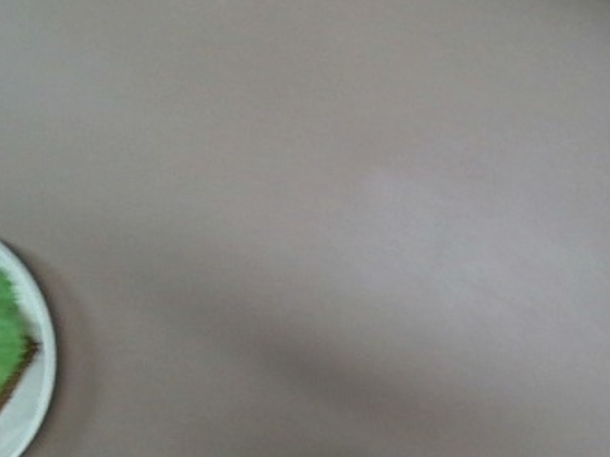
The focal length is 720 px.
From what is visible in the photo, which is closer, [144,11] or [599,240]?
[599,240]

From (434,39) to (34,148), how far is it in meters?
0.293

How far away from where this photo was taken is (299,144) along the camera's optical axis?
1.645 feet

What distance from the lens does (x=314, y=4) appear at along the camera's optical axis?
50.8 centimetres

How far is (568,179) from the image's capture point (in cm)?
46.7

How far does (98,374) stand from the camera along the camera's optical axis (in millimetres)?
512

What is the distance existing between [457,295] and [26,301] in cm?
30.0

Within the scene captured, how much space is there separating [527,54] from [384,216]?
14.6 cm

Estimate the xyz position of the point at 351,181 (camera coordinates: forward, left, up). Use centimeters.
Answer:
(49.3, -3.2, 3.2)

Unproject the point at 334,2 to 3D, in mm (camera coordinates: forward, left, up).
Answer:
(506, -22, 155)

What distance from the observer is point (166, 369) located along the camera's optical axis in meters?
0.503

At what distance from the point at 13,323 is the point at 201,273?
13.3cm

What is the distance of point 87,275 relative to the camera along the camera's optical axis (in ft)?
1.706

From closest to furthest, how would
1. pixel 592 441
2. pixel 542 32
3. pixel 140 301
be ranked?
1. pixel 592 441
2. pixel 542 32
3. pixel 140 301

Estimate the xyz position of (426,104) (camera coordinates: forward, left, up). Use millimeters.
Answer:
(488, -83, 84)

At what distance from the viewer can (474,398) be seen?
0.465 meters

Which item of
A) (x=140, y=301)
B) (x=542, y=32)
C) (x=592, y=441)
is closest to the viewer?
(x=592, y=441)

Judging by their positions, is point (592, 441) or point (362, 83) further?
point (362, 83)

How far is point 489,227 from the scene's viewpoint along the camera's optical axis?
47.3cm

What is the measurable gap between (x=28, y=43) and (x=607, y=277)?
17.24 inches

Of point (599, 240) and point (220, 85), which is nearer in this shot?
point (599, 240)

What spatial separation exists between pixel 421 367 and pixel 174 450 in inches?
7.16

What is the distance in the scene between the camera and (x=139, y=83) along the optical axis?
0.525 metres
